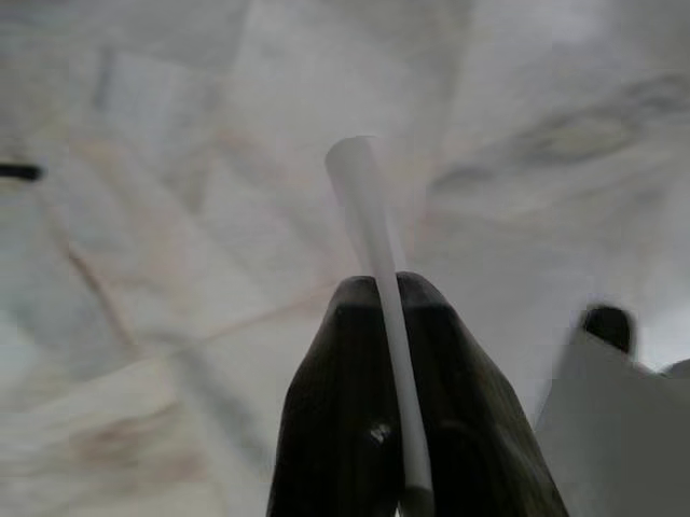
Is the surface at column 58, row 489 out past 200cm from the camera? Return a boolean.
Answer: false
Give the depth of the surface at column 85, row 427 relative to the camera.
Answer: 77.3cm
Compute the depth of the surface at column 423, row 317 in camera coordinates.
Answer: 7.2cm
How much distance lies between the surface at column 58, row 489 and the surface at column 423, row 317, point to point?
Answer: 97.2cm
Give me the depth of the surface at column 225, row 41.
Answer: 76.2cm
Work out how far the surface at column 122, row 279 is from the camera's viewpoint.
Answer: 76.4cm
